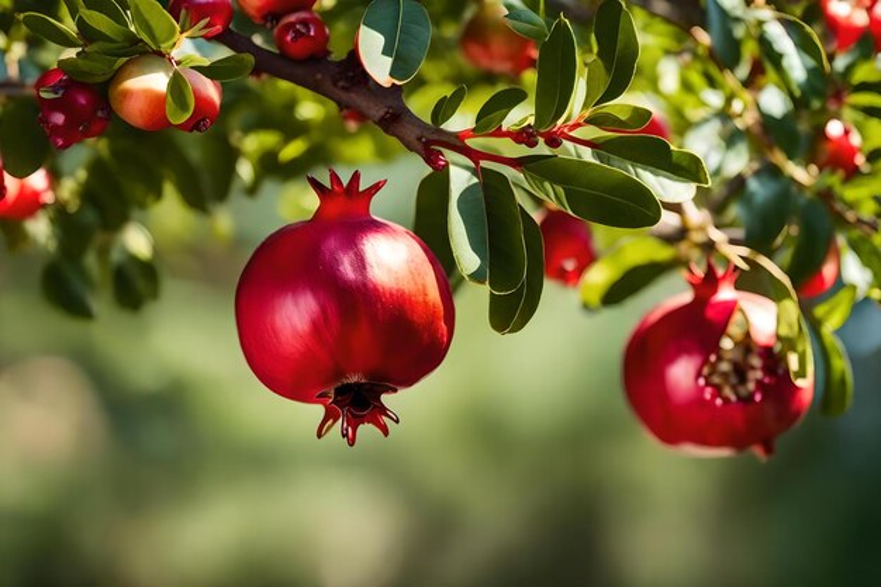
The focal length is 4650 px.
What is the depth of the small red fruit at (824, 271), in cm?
190.1
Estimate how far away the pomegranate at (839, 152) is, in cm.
190.4
